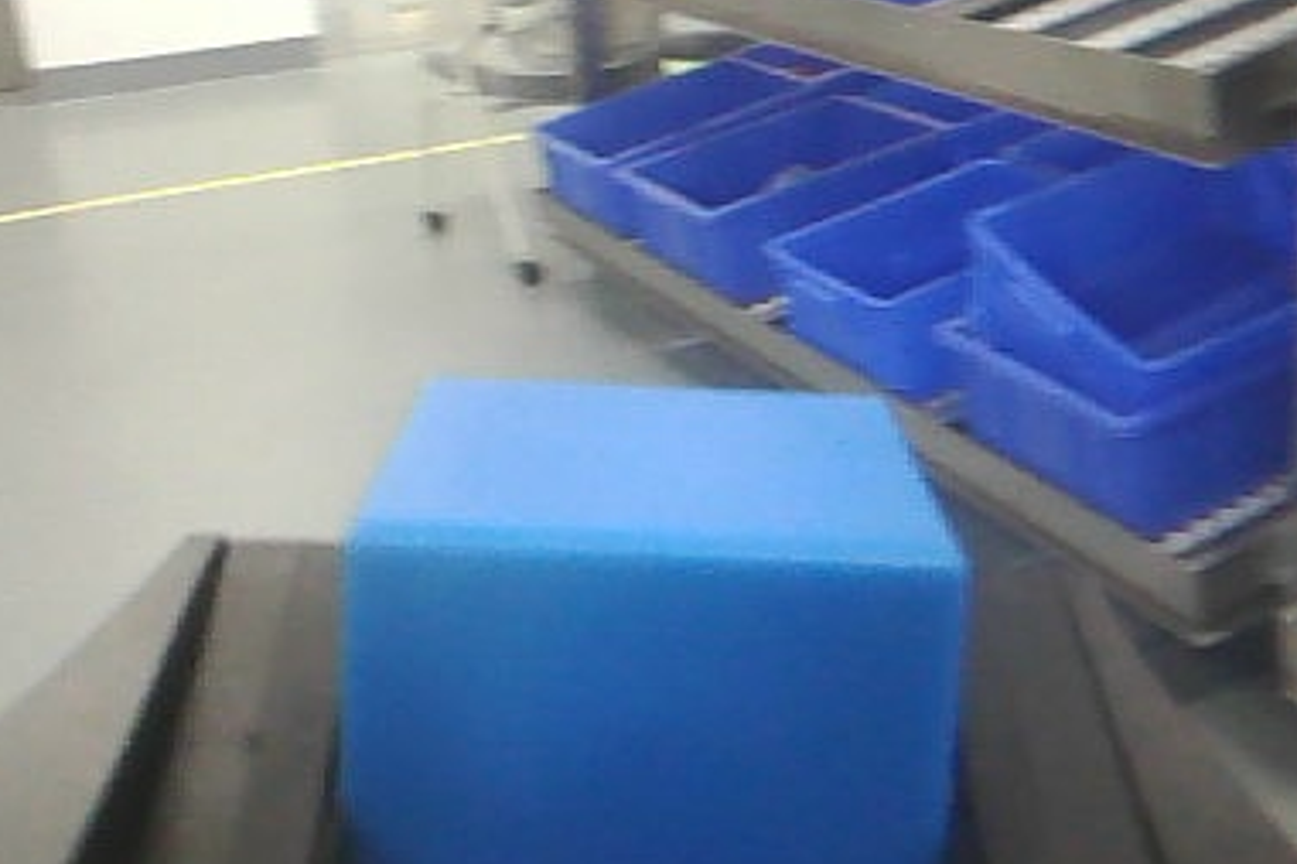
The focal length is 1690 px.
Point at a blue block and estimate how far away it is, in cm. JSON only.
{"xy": [657, 623], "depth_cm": 9.0}
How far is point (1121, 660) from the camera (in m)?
0.106
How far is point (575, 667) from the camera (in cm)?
9.1
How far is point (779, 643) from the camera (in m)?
0.090
